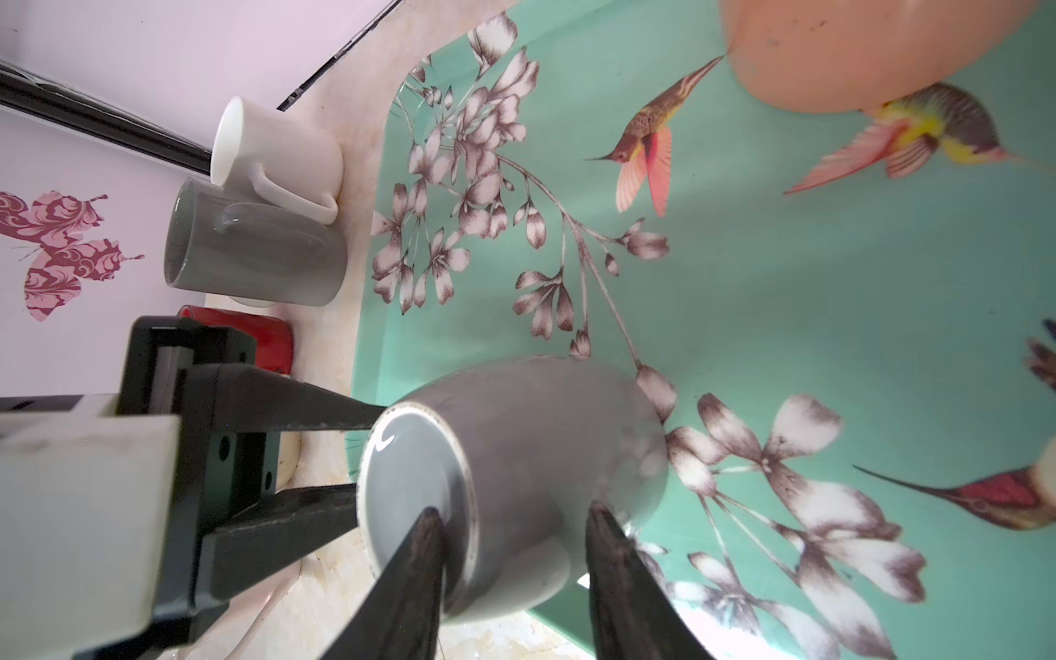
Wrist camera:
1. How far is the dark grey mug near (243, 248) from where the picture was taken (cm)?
approx. 28.5 cm
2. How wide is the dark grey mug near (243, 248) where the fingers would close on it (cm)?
approx. 7.6 cm
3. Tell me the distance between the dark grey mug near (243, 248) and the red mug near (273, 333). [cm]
approx. 12.4 cm
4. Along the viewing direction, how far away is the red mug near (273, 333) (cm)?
approx. 38.3 cm
